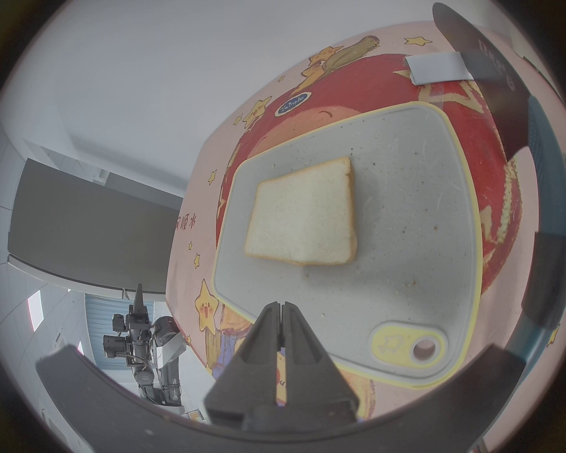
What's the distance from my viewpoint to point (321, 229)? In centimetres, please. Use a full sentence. Seen from the camera, point (321, 229) lies at a depth of 10.2 centimetres.
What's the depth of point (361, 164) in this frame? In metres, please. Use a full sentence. Relative to the camera, point (361, 164) sits at a depth of 0.103 metres.
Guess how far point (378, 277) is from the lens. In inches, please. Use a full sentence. In camera coordinates, point (378, 277) has a depth of 3.2 inches.
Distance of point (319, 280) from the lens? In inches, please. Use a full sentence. The estimated depth of point (319, 280) from the camera is 4.1 inches.
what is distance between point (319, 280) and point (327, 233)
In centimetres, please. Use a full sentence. A straight line from point (319, 280) to point (327, 233) would be 3.5 centimetres long.
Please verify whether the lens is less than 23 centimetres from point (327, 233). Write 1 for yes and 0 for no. 1
